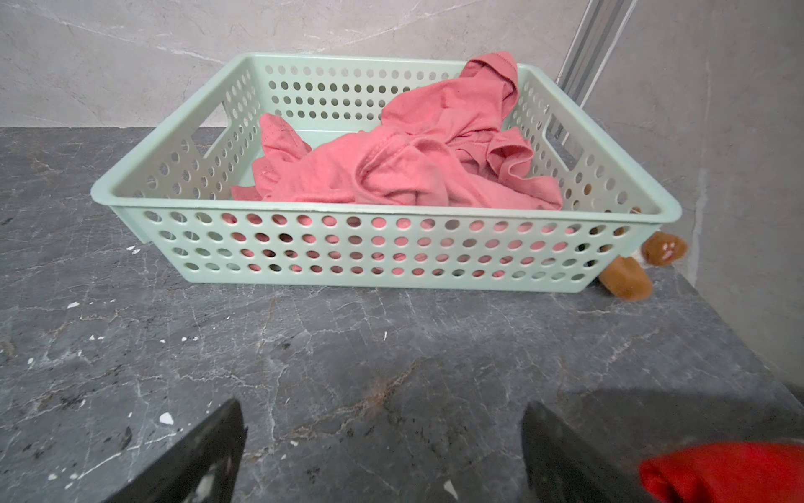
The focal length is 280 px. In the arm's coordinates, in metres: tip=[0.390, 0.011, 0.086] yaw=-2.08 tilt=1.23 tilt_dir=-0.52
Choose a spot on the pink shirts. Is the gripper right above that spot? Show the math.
Pink shirts: pixel (404, 166)
Where the gripper would land: (379, 459)
Gap right in the image ≈ 0.009 m
Gap up in the image ≈ 0.098 m
Image right, in the arm's axes = (cos(yaw), sin(yaw)) = (cos(-2.08), sin(-2.08)) = (-0.487, -0.873)
Image up, in the arm's axes = (-sin(yaw), cos(yaw)) = (0.873, -0.487)
Move = gap right × image right + gap up × image up = 0.009 × (-0.487, -0.873) + 0.098 × (0.873, -0.487) = (0.081, -0.056) m
New position = tip + move = (0.390, 0.011) + (0.081, -0.056) = (0.471, -0.045) m
Length of the move = √(0.081² + (-0.056)²) = 0.098 m
Lined up (within 0.02 m)? 0.098 ≥ 0.02, so no
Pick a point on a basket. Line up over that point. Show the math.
Basket: pixel (369, 248)
Where the gripper would land: (379, 459)
Gap right in the image ≈ -0.009 m
Gap up in the image ≈ 0.099 m
Image right, in the arm's axes = (cos(yaw), sin(yaw)) = (cos(-2.08), sin(-2.08)) = (-0.487, -0.873)
Image up, in the arm's axes = (-sin(yaw), cos(yaw)) = (0.873, -0.487)
Move = gap right × image right + gap up × image up = -0.009 × (-0.487, -0.873) + 0.099 × (0.873, -0.487) = (0.091, -0.040) m
New position = tip + move = (0.390, 0.011) + (0.091, -0.040) = (0.481, -0.029) m
Length of the move = √(0.091² + (-0.040)²) = 0.099 m
Lined up already (within 0.02 m)? 0.099 ≥ 0.02, so no
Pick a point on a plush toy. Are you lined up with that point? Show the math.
Plush toy: pixel (630, 278)
Where the gripper would land: (379, 459)
Gap right in the image ≈ 0.180 m
Gap up in the image ≈ 0.097 m
Image right, in the arm's axes = (cos(yaw), sin(yaw)) = (cos(-2.08), sin(-2.08)) = (-0.487, -0.873)
Image up, in the arm's axes = (-sin(yaw), cos(yaw)) = (0.873, -0.487)
Move = gap right × image right + gap up × image up = 0.180 × (-0.487, -0.873) + 0.097 × (0.873, -0.487) = (-0.003, -0.204) m
New position = tip + move = (0.390, 0.011) + (-0.003, -0.204) = (0.387, -0.193) m
Length of the move = √((-0.003)² + (-0.204)²) = 0.204 m
Lined up (within 0.02 m)? 0.204 ≥ 0.02, so no
